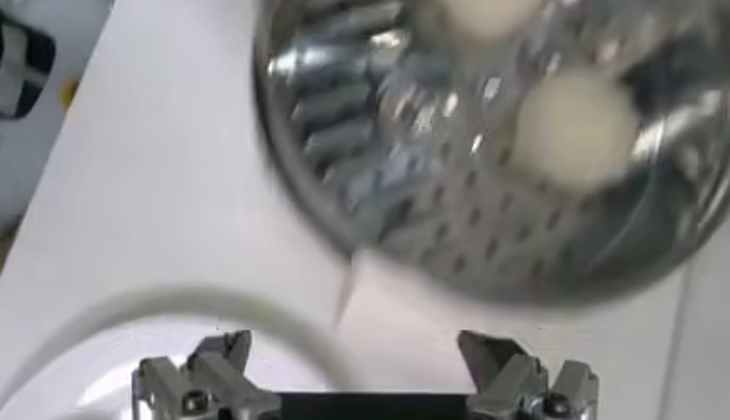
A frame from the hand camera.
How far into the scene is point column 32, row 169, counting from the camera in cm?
89.7

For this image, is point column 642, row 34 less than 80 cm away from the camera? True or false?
true

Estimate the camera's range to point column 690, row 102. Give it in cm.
35.4

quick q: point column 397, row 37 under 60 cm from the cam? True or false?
true

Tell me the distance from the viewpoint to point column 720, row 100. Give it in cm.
33.0

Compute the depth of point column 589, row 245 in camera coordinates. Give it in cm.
36.2

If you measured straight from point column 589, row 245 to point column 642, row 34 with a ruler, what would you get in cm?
15.5

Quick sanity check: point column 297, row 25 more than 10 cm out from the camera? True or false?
true

